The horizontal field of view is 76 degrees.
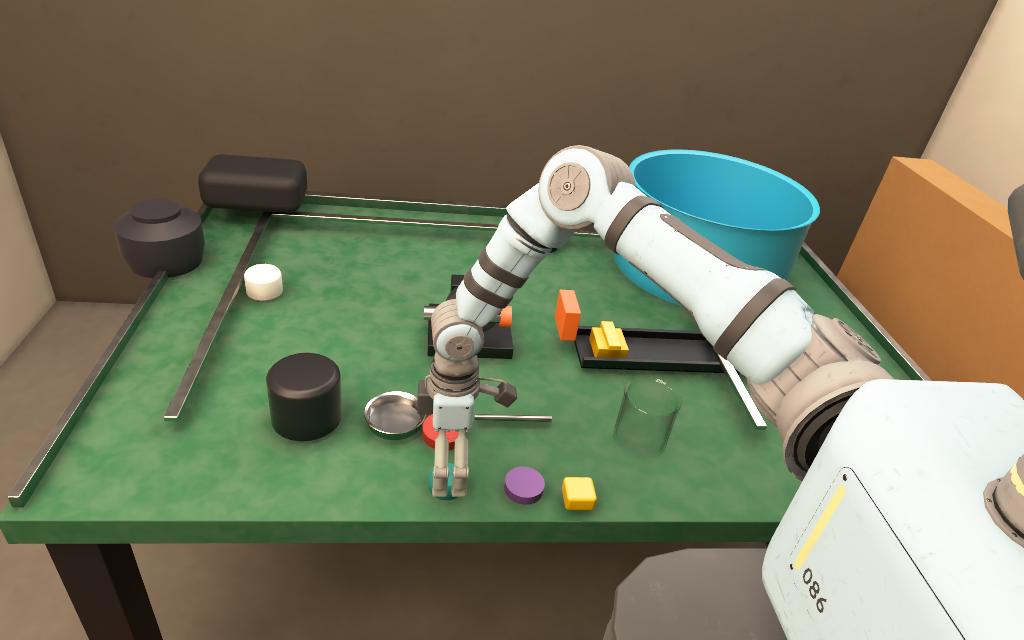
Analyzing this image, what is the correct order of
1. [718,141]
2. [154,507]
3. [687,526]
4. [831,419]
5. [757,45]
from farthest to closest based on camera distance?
[718,141], [757,45], [687,526], [154,507], [831,419]

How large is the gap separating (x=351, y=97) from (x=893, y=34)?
5.670 feet

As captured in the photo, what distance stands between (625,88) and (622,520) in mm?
1565

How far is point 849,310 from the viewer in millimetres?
1558

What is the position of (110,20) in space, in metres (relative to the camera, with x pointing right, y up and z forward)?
(-1.145, 0.854, 1.884)

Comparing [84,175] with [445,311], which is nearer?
[445,311]

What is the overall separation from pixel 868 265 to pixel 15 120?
2.583m

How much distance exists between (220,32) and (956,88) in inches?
92.89

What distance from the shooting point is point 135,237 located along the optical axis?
1276mm

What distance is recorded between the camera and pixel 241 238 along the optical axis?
150.3cm

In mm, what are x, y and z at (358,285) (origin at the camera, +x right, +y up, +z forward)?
(-326, 73, 1402)

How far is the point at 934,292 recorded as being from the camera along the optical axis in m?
1.647

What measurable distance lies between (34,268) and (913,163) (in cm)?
275.8

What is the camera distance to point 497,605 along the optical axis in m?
1.620

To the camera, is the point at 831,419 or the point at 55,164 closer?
the point at 831,419

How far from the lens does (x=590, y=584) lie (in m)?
1.698

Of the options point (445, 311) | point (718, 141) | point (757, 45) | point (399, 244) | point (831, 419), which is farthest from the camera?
point (718, 141)

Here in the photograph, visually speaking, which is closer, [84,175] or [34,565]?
[34,565]

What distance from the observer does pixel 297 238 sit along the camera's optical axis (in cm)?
153.3

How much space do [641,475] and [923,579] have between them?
66.4cm

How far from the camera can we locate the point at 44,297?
231.3 cm

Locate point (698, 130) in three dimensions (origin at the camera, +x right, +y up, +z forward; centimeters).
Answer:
(62.9, 63.9, 222.9)

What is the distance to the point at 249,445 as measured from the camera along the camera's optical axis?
100.8cm
